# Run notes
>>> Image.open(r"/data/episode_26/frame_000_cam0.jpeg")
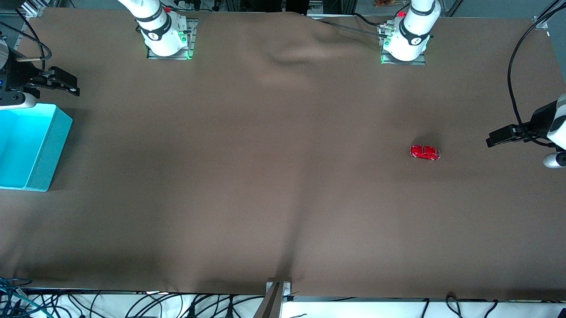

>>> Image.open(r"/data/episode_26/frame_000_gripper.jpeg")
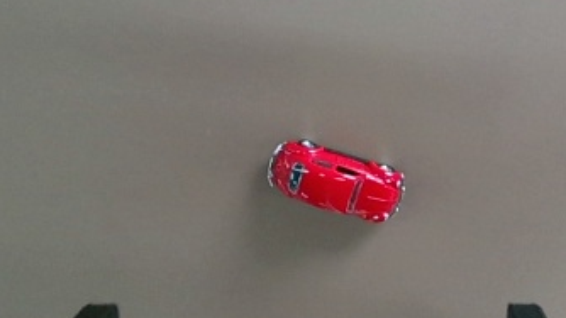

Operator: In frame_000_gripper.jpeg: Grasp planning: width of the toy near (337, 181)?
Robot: About 1.8 in across.
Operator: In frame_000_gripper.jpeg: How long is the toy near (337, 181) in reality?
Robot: I'd put the toy near (337, 181) at 4.3 in.
